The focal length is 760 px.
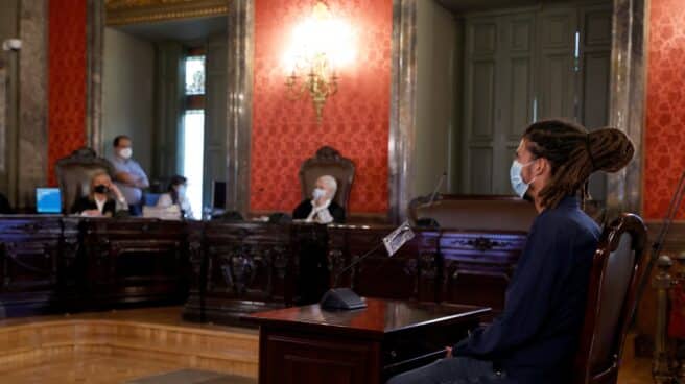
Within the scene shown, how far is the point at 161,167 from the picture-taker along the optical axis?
34.5 ft

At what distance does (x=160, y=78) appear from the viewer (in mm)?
10484

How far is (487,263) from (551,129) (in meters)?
3.19

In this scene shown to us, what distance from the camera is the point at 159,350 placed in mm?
5730

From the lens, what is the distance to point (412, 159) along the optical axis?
7.41 m

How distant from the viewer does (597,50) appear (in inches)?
297

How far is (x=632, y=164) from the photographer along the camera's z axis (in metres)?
6.32

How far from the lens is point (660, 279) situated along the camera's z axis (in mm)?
4777

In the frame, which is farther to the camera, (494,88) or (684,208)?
(494,88)

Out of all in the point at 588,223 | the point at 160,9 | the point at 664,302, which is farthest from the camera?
the point at 160,9

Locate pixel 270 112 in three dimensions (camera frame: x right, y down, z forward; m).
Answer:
(-0.78, -0.87, 8.22)

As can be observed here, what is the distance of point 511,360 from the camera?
2012mm

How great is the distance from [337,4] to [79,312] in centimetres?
394

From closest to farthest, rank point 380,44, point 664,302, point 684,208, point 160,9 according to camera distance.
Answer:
point 664,302 < point 684,208 < point 380,44 < point 160,9

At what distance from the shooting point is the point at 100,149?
939 cm

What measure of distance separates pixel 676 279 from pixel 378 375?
11.0ft

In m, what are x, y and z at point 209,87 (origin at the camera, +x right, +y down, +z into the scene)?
(-1.77, -1.40, 10.09)

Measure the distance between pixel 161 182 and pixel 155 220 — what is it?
11.2 ft

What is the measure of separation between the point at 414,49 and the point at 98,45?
4.27m

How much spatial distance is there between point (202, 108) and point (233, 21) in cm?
227

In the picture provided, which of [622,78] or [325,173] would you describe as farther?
[325,173]

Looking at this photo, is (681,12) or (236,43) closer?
(681,12)

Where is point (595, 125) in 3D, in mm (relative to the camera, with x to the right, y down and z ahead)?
(2535, -664, 7594)
